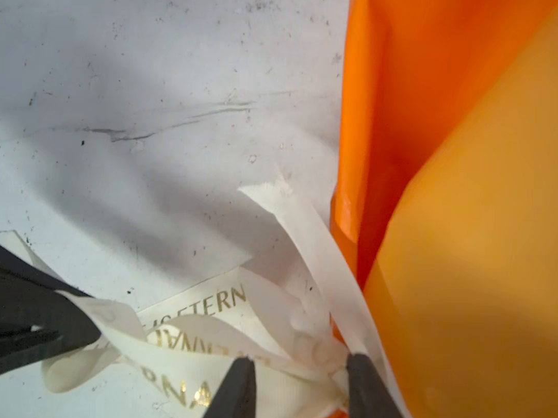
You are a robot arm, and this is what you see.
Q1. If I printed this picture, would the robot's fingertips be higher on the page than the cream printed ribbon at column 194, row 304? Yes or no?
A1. no

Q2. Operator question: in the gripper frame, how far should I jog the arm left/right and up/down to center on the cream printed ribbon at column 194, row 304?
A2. 5.4 cm left, 5.7 cm down

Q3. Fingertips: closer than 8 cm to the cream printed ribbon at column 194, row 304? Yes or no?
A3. no

